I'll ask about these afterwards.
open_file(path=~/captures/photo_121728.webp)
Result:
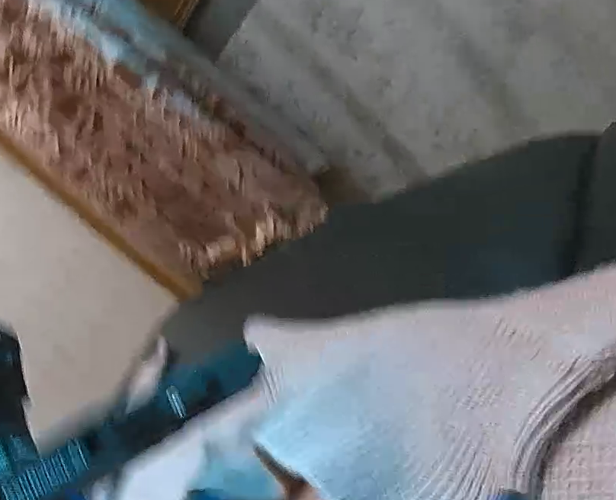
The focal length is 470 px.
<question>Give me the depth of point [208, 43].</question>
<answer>About 0.552 m from the camera.</answer>
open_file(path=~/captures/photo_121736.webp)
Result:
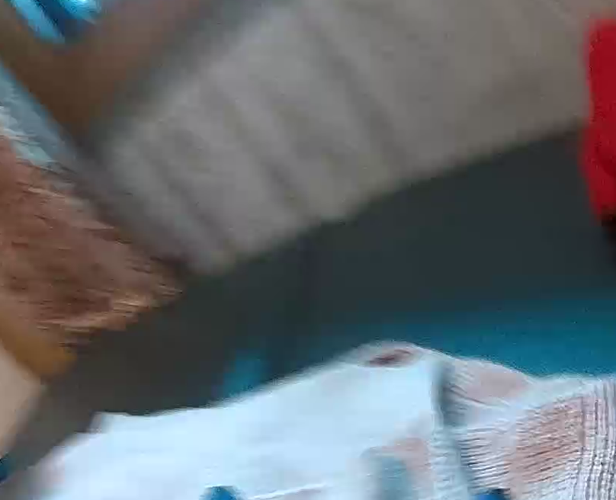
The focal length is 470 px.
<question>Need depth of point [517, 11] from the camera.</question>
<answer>Approximately 0.456 m.</answer>
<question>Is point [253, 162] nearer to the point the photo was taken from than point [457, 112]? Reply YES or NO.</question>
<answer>NO</answer>
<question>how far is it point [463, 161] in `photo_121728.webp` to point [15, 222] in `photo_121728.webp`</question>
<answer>I get 1.741 m.</answer>
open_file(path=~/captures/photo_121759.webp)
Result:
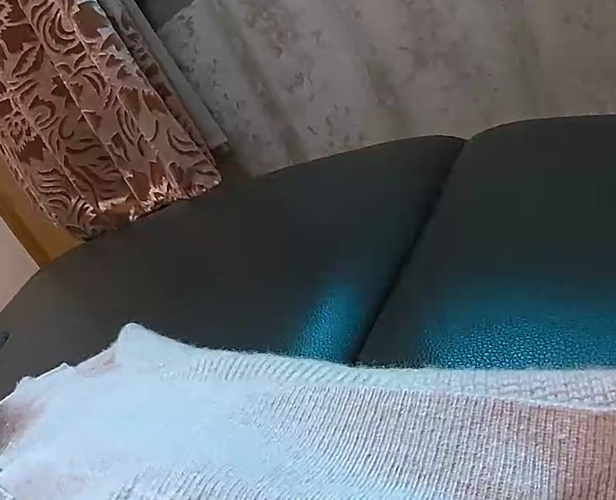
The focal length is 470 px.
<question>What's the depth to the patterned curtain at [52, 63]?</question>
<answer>That's 0.532 m.</answer>
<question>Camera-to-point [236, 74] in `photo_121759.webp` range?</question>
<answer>It's 0.611 m away.</answer>
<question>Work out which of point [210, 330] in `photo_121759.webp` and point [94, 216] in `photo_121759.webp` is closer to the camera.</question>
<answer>Closer: point [210, 330] in `photo_121759.webp`</answer>
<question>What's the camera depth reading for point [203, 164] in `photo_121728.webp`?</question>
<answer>About 0.528 m.</answer>
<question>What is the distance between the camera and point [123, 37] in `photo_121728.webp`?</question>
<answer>Maybe 0.472 m.</answer>
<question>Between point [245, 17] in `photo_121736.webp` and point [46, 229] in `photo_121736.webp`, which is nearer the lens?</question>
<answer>Should be point [245, 17] in `photo_121736.webp`.</answer>
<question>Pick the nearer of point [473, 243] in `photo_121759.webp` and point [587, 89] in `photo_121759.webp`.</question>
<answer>Point [473, 243] in `photo_121759.webp` is closest.</answer>
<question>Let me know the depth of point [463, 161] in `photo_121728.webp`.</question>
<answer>About 0.507 m.</answer>
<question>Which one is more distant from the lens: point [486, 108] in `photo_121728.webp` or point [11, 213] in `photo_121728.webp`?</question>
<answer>Farther: point [11, 213] in `photo_121728.webp`</answer>
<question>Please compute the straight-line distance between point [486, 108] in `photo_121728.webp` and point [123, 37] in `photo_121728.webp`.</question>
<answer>~0.400 m</answer>
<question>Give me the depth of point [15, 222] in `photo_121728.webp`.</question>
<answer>Roughly 1.621 m from the viewpoint.</answer>
